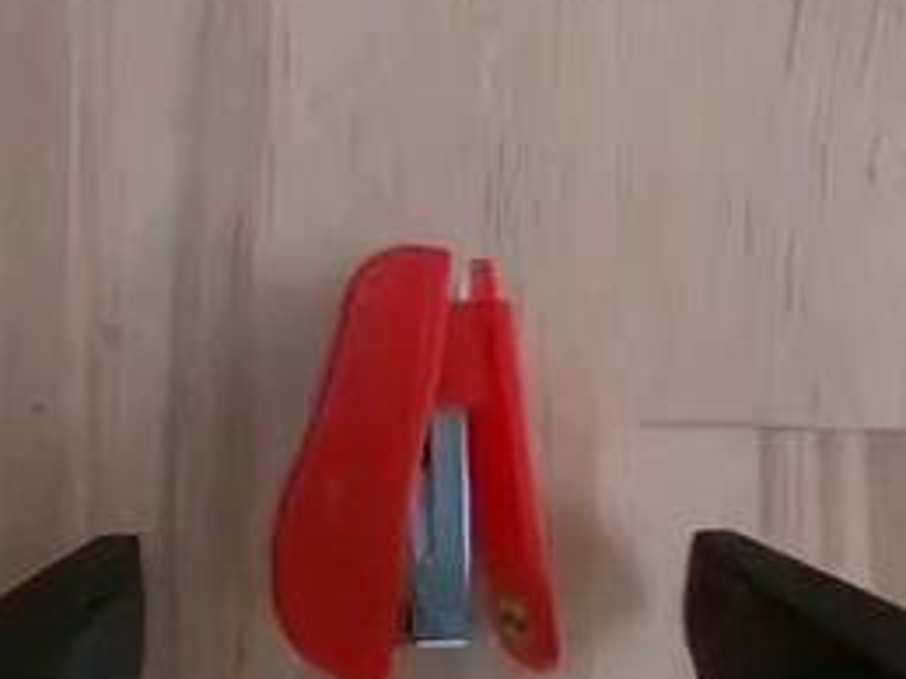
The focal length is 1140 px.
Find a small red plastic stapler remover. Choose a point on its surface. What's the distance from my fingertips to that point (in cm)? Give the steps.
Where the fingertips would meet: pixel (435, 572), depth ≈ 10.9 cm
Small red plastic stapler remover: pixel (411, 498), depth ≈ 10.3 cm
Ahead = object depth − fingertip depth = 10.3 − 10.9 = -0.6 cm
Right of the fingertips ≈ -0.3 cm
Down from the fingertips ≈ -0.8 cm
Total distance = √(ahead² + right² + down²) = √((-0.6)² + (-0.3)² + (-0.8)²) = 1.0 cm
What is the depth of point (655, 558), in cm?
11.5
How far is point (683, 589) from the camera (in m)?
0.115
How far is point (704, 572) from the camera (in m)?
0.102
